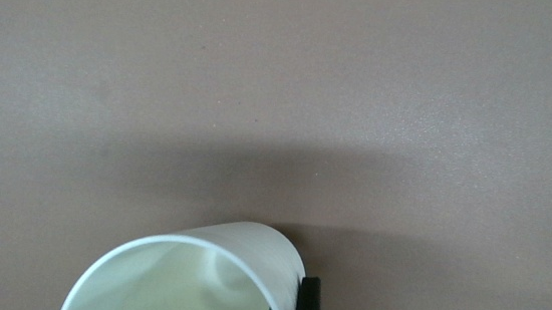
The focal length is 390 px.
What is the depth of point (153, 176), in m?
0.21
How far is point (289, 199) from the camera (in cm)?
20.2
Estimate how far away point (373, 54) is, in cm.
19.9
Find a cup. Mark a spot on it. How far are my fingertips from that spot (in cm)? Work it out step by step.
Where the fingertips would meet: pixel (298, 297), depth ≈ 16.4 cm
Cup: pixel (208, 279), depth ≈ 19.9 cm
Forward = object depth - fingertip depth = 19.9 - 16.4 = 3.5 cm
Right of the fingertips ≈ -4.9 cm
Down from the fingertips ≈ 0.4 cm
Distance = sqrt(forward^2 + right^2 + down^2) = sqrt(3.5^2 + (-4.9)^2 + 0.4^2) = 6.0 cm
